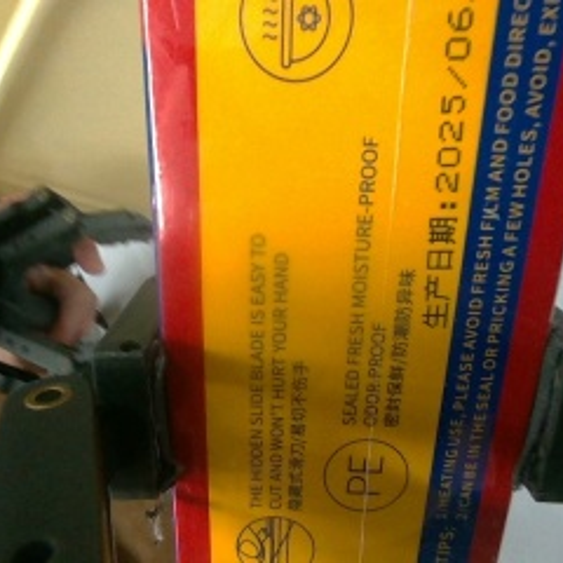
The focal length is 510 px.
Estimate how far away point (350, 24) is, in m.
0.061
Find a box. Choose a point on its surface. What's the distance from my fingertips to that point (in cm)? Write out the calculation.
Where the fingertips would meet: pixel (318, 310), depth ~ 11.2 cm
Box: pixel (371, 125), depth ~ 6.5 cm
Ahead = object depth - fingertip depth = 6.5 - 11.2 = -4.7 cm
Right of the fingertips ~ 0.3 cm
Down from the fingertips ~ -2.6 cm
Straight-line distance = sqrt(ahead**2 + right**2 + down**2) = sqrt((-4.7)**2 + 0.3**2 + (-2.6)**2) = 5.4 cm
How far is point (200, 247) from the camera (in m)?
0.072
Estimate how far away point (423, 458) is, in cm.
8.0
